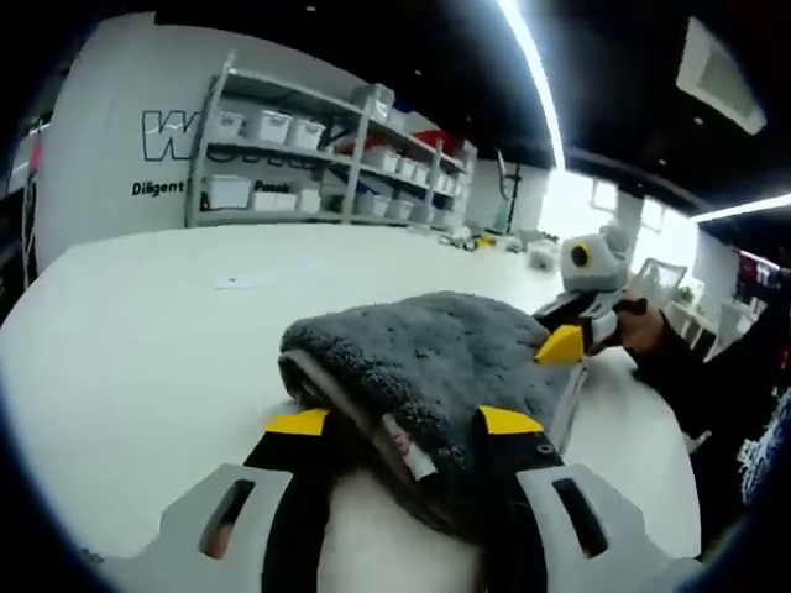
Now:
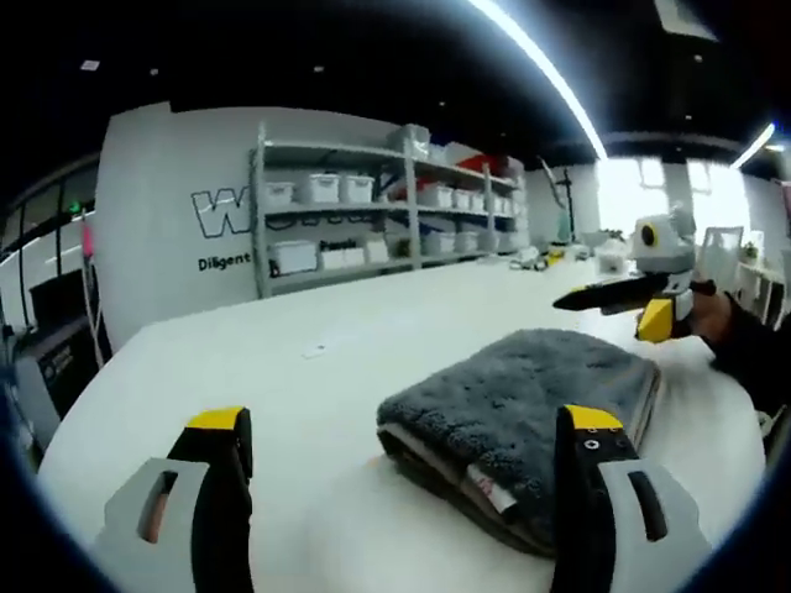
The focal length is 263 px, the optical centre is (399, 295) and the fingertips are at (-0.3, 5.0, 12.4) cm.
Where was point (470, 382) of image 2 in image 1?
[393, 324]
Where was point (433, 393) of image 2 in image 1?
[350, 324]
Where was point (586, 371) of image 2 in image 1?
[515, 346]
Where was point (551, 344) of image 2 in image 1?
[482, 309]
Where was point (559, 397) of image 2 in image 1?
[485, 364]
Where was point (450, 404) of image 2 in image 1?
[369, 339]
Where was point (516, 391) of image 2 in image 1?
[441, 346]
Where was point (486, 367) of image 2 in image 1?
[411, 315]
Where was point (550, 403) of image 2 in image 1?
[476, 369]
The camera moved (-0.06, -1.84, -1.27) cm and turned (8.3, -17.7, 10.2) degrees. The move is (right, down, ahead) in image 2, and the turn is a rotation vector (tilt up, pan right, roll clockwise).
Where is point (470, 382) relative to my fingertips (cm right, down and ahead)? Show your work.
Match in image 1: (393, 324)
Lens distortion: too large to triangulate
Estimated depth ≈ 14.9 cm
Right of the camera ≈ 4.3 cm
Down from the camera ≈ 5.2 cm
Offset = (right, down, depth) - fingertips = (4.3, 5.2, 14.9) - (-0.3, 5.0, 12.4) = (4.6, 0.2, 2.5) cm
Between the fingers? no
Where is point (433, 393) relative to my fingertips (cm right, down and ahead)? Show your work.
Match in image 1: (350, 324)
Lens distortion: too large to triangulate
Estimated depth ≈ 14.3 cm
Right of the camera ≈ 1.9 cm
Down from the camera ≈ 5.6 cm
Offset = (right, down, depth) - fingertips = (1.9, 5.6, 14.3) - (-0.3, 5.0, 12.4) = (2.2, 0.6, 1.9) cm
Between the fingers? no
